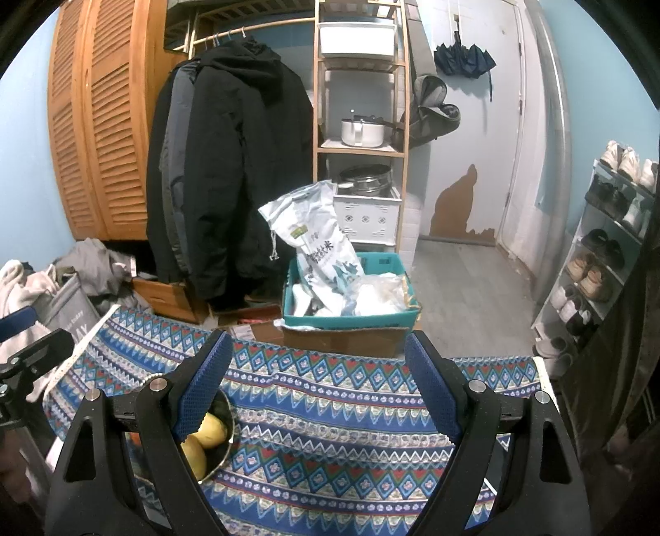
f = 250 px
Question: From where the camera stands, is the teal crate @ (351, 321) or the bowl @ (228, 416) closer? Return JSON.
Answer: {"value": "bowl"}

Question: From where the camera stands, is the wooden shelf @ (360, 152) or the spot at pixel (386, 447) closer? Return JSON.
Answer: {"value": "spot at pixel (386, 447)"}

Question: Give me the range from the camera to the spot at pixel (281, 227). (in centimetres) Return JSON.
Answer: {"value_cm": 60.3}

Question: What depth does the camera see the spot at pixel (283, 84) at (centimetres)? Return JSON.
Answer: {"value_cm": 70.6}

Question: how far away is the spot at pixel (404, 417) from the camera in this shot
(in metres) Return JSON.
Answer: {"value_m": 0.377}

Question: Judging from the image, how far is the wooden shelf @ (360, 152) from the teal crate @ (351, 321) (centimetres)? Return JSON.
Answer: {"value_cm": 50.3}

